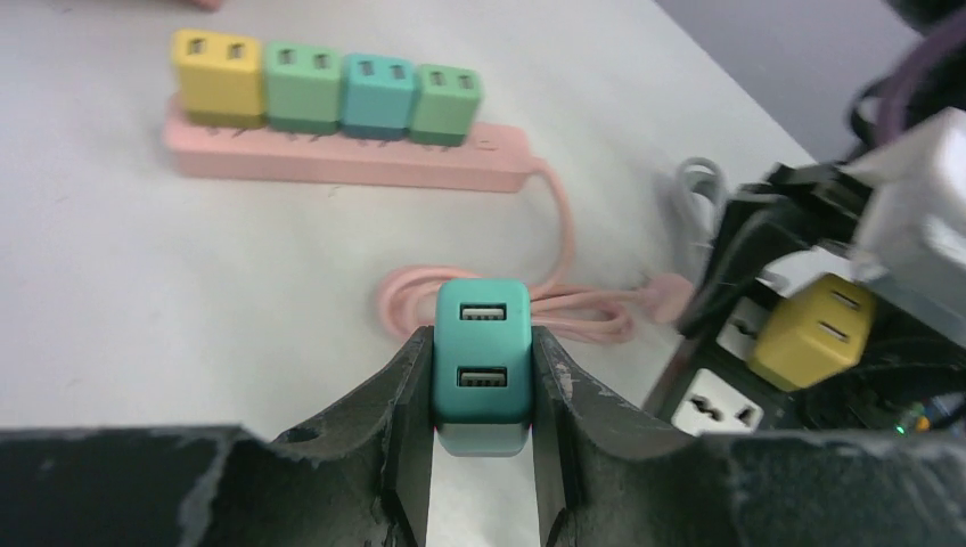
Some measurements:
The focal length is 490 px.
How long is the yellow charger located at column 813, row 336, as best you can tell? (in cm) 6 centimeters.
